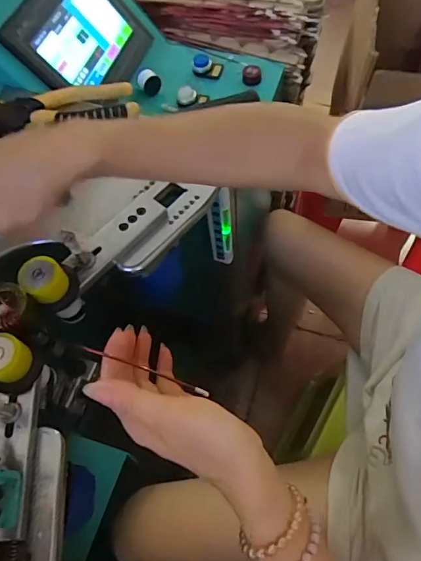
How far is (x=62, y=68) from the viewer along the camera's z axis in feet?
1.879

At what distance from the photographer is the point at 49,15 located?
574 mm

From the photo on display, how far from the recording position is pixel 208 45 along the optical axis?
0.721 meters

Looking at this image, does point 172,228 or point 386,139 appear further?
point 172,228

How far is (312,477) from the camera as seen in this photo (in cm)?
53.9

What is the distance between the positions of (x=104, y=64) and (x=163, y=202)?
300 mm

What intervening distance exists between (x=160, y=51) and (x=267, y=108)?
39.1 cm

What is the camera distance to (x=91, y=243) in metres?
0.417

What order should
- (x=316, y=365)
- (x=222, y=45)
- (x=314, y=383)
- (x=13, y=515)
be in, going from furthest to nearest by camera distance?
(x=316, y=365), (x=314, y=383), (x=222, y=45), (x=13, y=515)

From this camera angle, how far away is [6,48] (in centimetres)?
53.1

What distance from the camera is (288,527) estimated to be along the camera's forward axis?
0.268 m

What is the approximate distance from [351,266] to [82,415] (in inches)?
18.40

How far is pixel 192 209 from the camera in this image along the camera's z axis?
0.441 metres

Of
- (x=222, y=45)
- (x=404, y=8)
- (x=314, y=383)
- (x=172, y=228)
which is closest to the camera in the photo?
(x=172, y=228)

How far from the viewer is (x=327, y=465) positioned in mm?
557

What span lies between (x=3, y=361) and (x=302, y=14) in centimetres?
75.1

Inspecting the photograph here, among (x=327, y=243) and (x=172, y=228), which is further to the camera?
(x=327, y=243)

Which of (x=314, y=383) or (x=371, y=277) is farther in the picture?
(x=314, y=383)

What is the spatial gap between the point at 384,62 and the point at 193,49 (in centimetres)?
45.3

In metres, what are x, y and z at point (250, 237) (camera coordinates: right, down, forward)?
(0.087, -0.091, 0.905)

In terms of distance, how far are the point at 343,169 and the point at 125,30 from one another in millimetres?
486

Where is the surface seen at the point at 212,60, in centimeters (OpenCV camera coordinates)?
(0.5, -33.4, 66.5)

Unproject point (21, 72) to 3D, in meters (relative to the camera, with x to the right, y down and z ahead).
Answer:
(-0.229, -0.252, 0.540)
